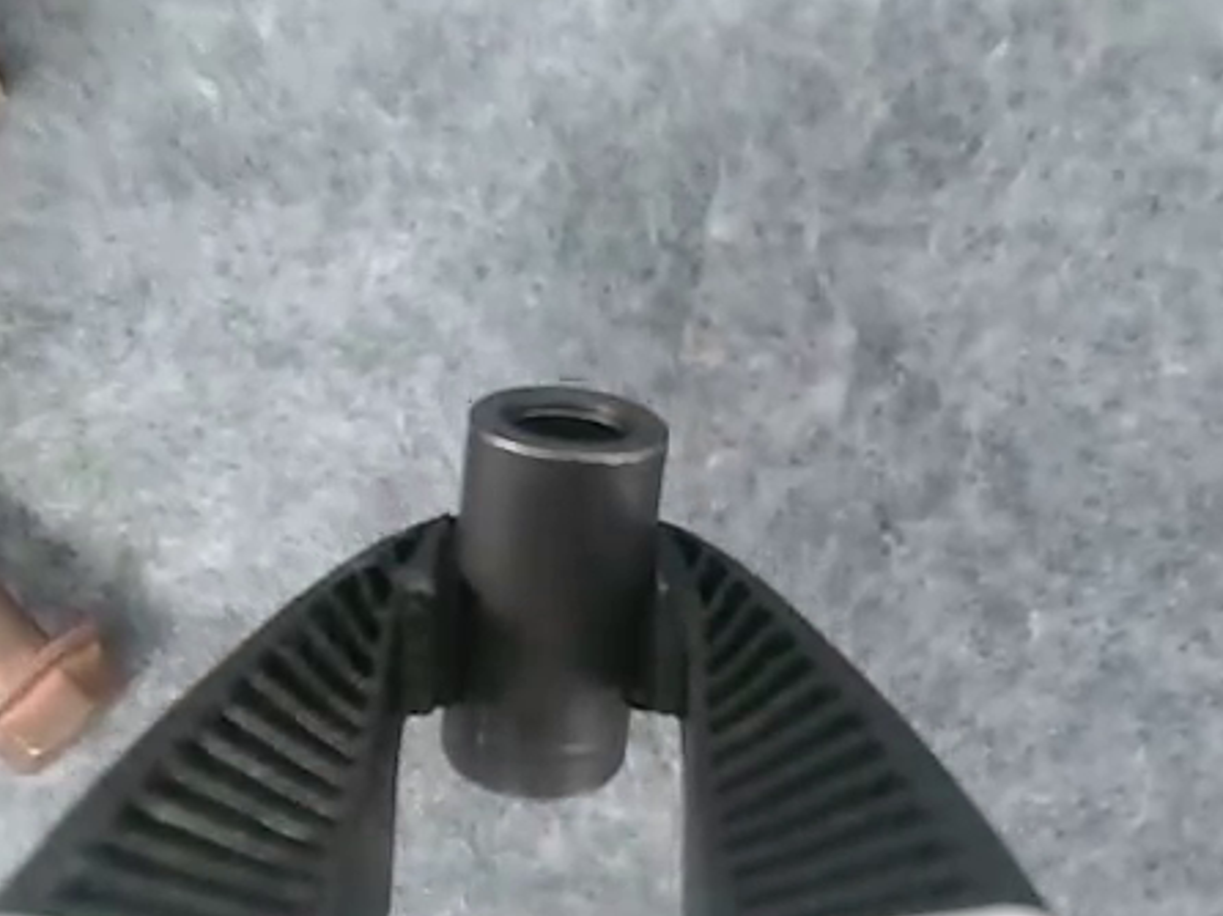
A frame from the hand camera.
**Question:** Before I do anything, I need to know how wide the upright sleeve is.
**Answer:** 19 mm or so.

**Question:** The upright sleeve, length end to end?
**Answer:** I'd say 41 mm.

**Question:** Depth reading at the upright sleeve?
**Answer:** That's 115 mm.

